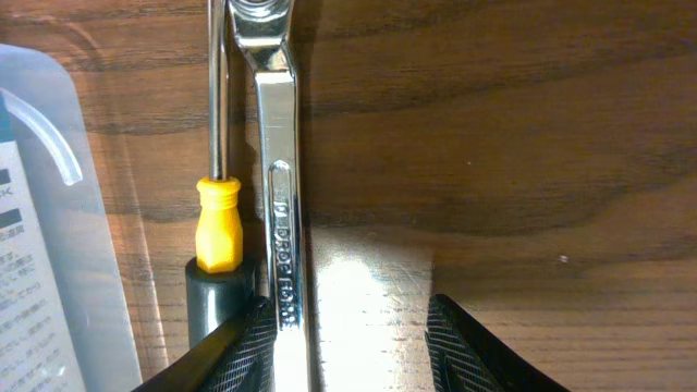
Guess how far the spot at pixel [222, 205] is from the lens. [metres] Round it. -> The depth of the spot at pixel [222, 205] is 0.09 m.
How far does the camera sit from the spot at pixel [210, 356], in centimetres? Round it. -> In camera coordinates, the spot at pixel [210, 356] has a depth of 6 cm.
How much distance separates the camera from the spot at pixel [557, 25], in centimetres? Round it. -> The spot at pixel [557, 25] is at a depth of 8 cm.
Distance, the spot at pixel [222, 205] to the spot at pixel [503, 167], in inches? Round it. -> Measured in 3D, the distance from the spot at pixel [222, 205] to the spot at pixel [503, 167] is 3 in.
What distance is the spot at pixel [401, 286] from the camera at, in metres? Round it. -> The camera is separated from the spot at pixel [401, 286] by 0.10 m.
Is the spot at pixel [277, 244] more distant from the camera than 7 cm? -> Yes
